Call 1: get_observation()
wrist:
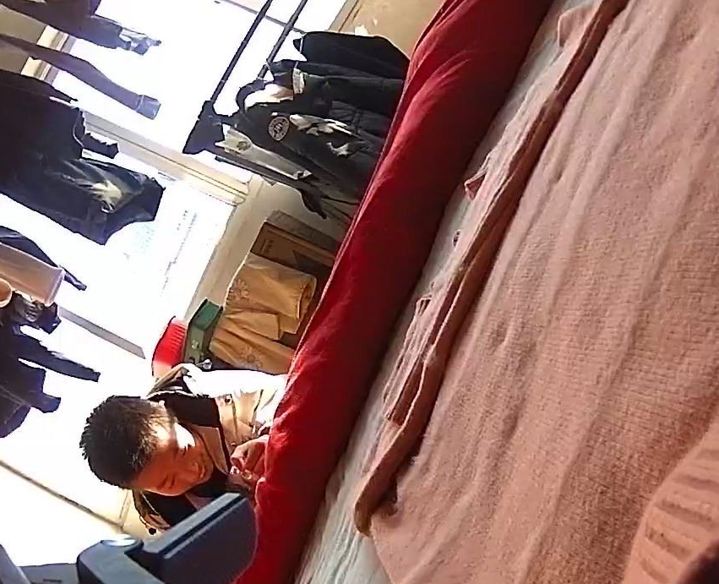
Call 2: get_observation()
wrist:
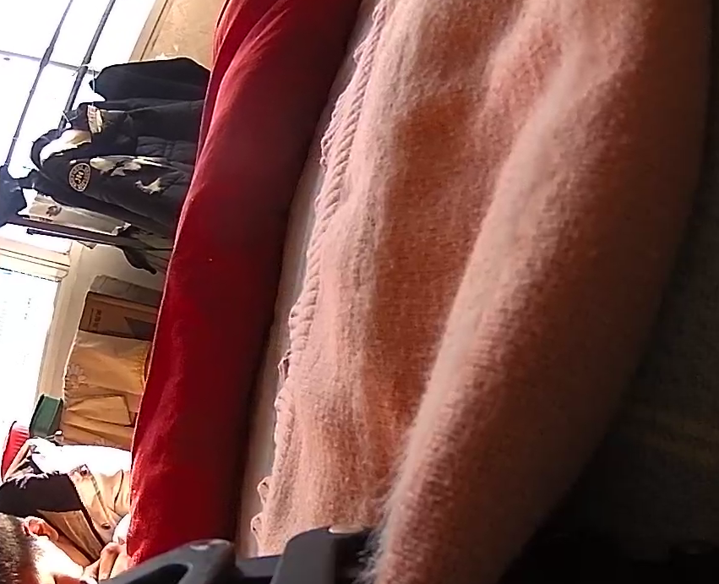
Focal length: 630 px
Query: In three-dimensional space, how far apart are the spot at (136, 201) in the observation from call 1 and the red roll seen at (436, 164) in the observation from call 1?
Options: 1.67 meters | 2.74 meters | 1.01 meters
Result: 1.67 meters
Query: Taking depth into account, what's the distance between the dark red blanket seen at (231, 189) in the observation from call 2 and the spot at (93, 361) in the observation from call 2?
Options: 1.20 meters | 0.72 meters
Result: 1.20 meters
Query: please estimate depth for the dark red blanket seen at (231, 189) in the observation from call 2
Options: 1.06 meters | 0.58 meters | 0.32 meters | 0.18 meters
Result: 0.58 meters
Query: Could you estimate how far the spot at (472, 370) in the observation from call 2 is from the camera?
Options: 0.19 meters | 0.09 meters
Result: 0.09 meters
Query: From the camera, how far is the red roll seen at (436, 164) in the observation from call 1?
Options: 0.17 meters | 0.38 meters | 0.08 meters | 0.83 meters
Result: 0.83 meters
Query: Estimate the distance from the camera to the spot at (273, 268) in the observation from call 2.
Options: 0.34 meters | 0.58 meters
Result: 0.58 meters
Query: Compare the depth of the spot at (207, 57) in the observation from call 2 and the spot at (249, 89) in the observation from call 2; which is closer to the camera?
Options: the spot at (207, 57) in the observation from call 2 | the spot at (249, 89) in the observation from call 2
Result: the spot at (249, 89) in the observation from call 2
